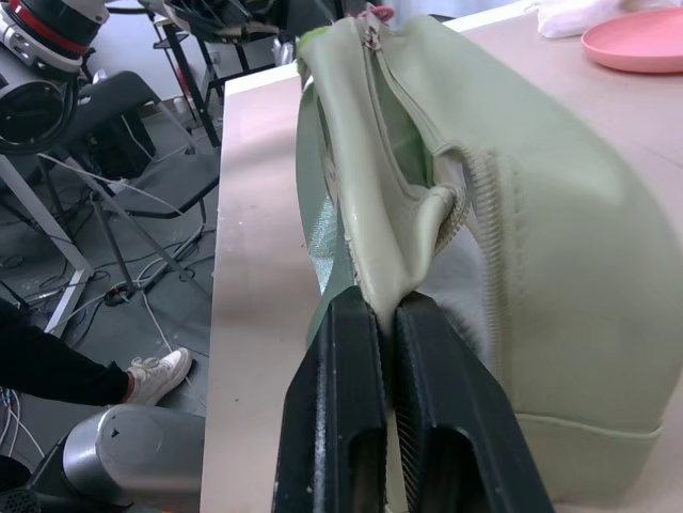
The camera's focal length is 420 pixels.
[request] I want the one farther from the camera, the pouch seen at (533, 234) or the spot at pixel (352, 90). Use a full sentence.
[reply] For the pouch seen at (533, 234) versus the spot at pixel (352, 90), the deeper object is the spot at pixel (352, 90).
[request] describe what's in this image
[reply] A black gripper is pinching the edge of a pale green zippered bag on a light pinkish table, with a pink dish behind it and chairs, cables, robot parts and someone's white shoe off to the left.
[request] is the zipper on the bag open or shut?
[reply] The zipper is at least partly open, with a gap into the bag.
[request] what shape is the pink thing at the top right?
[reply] It looks round and shallow, like a plate, though part of it is cut off by the frame.
